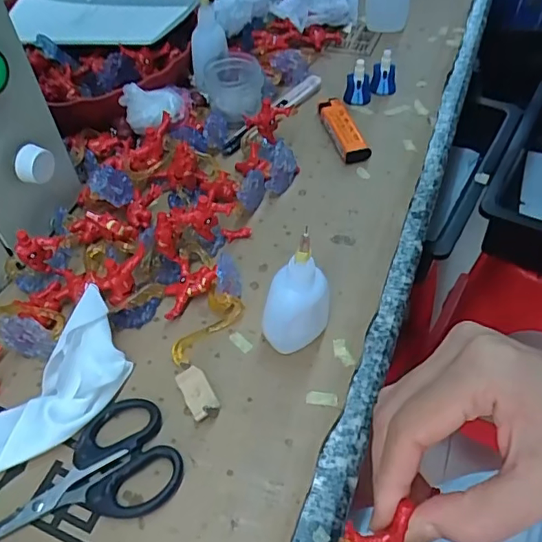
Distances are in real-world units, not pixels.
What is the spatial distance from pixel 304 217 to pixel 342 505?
8.27 inches

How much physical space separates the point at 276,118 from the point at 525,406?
326 mm

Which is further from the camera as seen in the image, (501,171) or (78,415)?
(501,171)

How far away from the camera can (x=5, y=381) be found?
34.2 centimetres

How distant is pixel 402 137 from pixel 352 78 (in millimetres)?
79

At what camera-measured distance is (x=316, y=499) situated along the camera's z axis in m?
0.296

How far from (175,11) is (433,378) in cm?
46.9

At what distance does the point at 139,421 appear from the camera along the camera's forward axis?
31.6cm

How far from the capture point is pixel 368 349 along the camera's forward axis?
353mm

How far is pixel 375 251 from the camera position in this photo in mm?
396

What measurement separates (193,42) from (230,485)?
1.327 feet

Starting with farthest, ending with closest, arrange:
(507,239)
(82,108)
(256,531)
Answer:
(507,239) → (82,108) → (256,531)

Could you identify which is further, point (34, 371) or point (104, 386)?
point (34, 371)

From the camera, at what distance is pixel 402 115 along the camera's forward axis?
48.7 cm

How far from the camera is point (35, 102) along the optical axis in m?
0.369

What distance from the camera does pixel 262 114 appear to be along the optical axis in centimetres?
43.9

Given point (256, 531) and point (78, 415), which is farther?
point (78, 415)

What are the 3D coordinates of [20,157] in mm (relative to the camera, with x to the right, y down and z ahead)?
(-170, -77, 356)

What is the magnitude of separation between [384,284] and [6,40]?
29.6 cm

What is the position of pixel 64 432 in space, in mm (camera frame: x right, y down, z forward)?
(-118, 92, 302)

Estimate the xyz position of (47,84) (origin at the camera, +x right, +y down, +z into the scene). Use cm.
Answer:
(-20.0, -16.7, 46.9)

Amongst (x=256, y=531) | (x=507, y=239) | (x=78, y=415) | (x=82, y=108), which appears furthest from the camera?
(x=507, y=239)

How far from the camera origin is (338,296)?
369 millimetres
